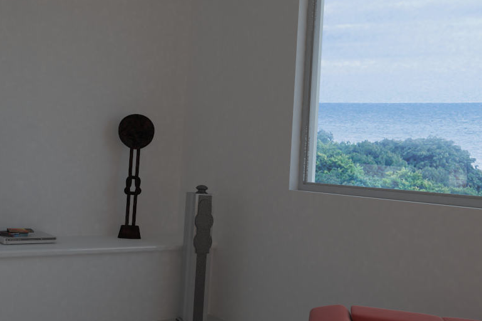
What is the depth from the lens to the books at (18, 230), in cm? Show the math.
Edges: (6, 230), (33, 230)
Actual size across the line of sight ≈ 21.7 cm
Size in pixels = 33 - 6 = 27 px
Focal length ≈ 560 px
Distance = focal length × actual size / size in pixels = 560 × 21.7 / 27 = 450.1 cm
